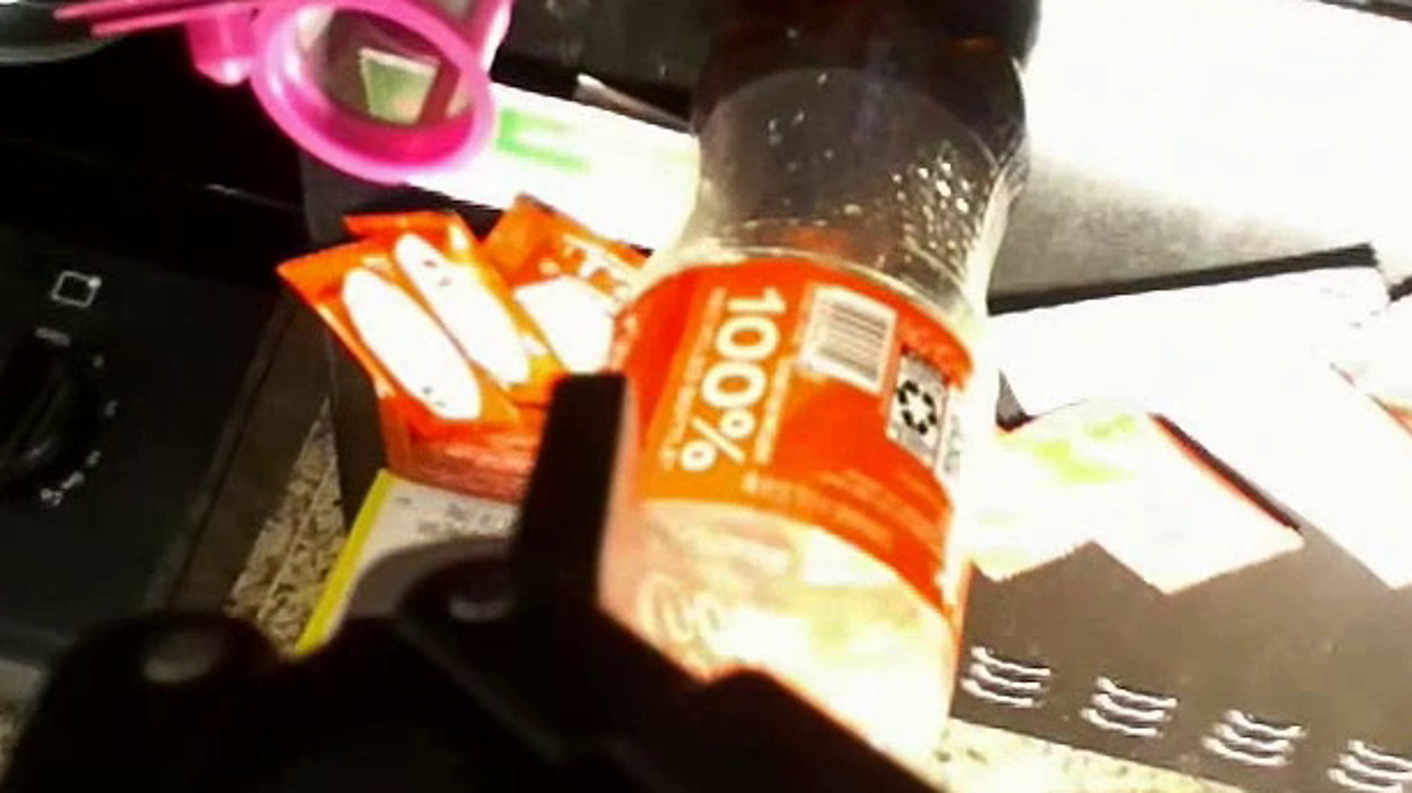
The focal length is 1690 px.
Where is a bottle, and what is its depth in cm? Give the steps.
Position in the image: (801, 321)
Endpoints: (629, 306), (982, 361)
Apparent size = √((982 − 629)² + (361 − 306)²) = 357 px
Real size ≈ 6.2 cm
Distance = focal length × real size ÷ apparent size = 1690 × 6.2 ÷ 357 = 29.4 cm
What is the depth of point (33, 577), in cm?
55.4
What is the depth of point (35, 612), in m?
0.549
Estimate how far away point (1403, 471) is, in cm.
42.7
